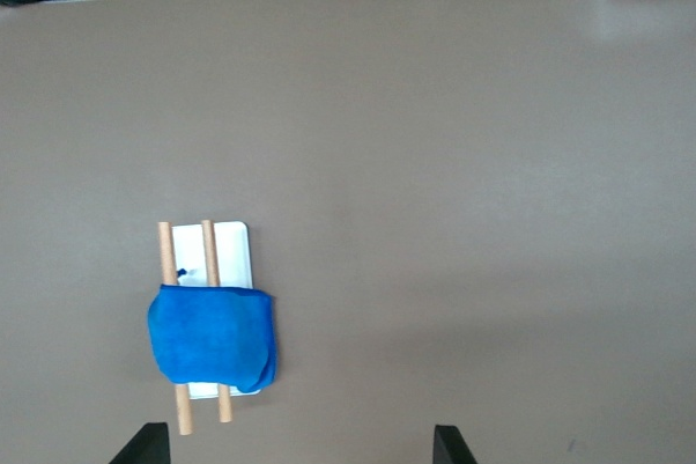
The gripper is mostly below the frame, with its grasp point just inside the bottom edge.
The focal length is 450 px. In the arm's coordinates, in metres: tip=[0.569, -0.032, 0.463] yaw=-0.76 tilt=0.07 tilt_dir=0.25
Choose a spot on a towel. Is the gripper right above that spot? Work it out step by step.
Towel: pixel (212, 334)
Going straight down, the gripper lands at: (311, 317)
Offset right in the image ≈ -0.116 m
Offset up in the image ≈ -0.007 m
Image right, in the arm's axes = (cos(yaw), sin(yaw)) = (cos(-0.76), sin(-0.76)) = (0.725, -0.689)
Image up, in the arm's axes = (-sin(yaw), cos(yaw)) = (0.689, 0.725)
Move = offset right * image right + offset up * image up = -0.116 * (0.725, -0.689) + (-0.007) * (0.689, 0.725) = (-0.089, 0.075) m
Goal = tip + move = (0.569, -0.032) + (-0.089, 0.075) = (0.480, 0.043) m
Length of the move = sqrt((-0.089)^2 + 0.075^2) = 0.116 m
Lined up (within 0.02 m)? 0.116 >= 0.02, so no
